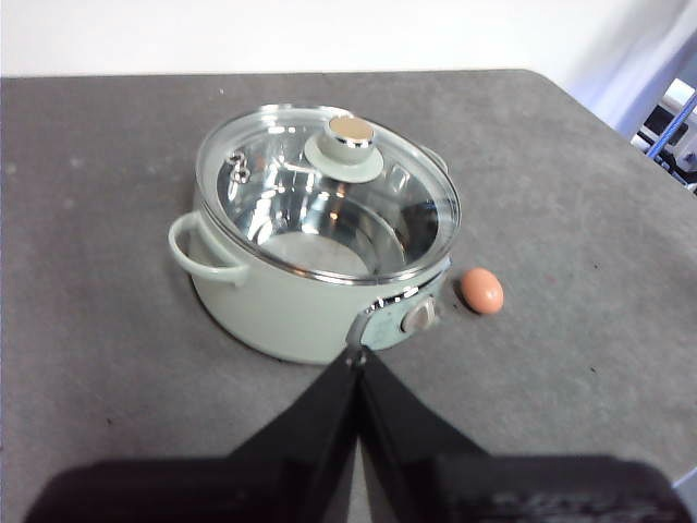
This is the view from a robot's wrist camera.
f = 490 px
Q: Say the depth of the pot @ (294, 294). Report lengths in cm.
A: About 37.0cm.
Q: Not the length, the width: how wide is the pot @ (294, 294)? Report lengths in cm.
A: Something like 21.7cm.
